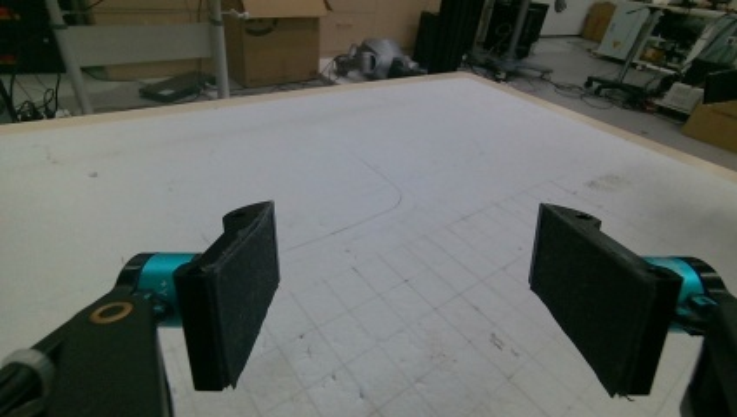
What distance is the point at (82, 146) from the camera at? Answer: 29.8 centimetres.
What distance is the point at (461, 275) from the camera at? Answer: 22.6 centimetres.
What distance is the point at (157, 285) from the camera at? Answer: 7.6 centimetres.
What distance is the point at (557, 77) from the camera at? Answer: 329.1 centimetres.
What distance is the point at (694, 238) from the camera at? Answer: 28.8 centimetres.
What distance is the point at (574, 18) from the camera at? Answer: 460.0 centimetres.
